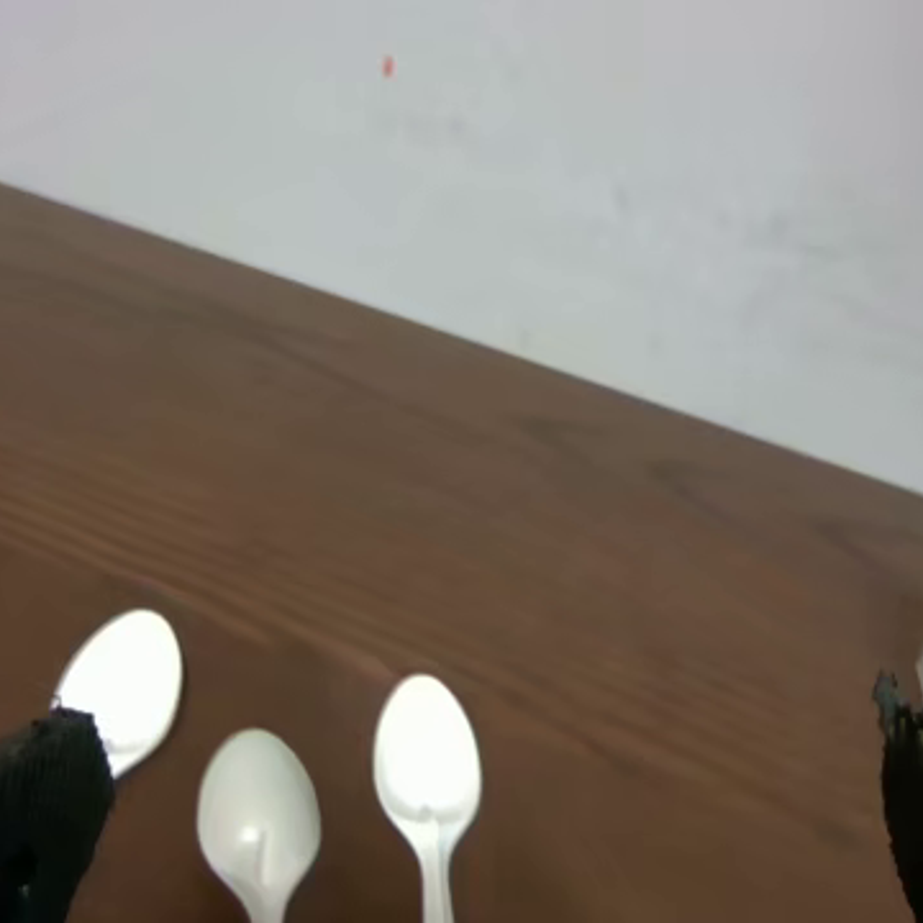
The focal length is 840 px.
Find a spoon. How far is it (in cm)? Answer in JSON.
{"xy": [424, 760], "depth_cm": 28.6}
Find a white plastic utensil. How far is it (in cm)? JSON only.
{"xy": [124, 675], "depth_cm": 28.0}
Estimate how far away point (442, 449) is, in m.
0.480
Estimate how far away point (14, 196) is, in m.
0.611
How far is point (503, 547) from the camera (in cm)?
41.8
